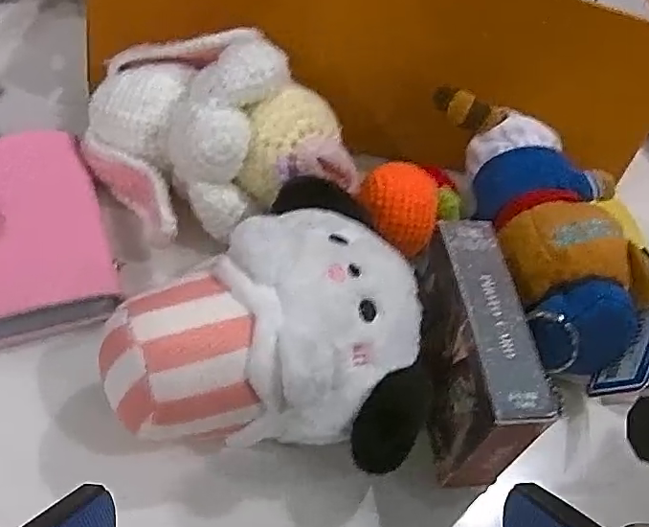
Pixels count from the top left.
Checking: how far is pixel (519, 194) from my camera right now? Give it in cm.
30.6 centimeters
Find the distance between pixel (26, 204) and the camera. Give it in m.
0.288 meters
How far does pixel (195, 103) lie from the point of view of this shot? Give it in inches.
10.9 inches
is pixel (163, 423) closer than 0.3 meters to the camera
yep
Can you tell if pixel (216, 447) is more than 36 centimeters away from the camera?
nope
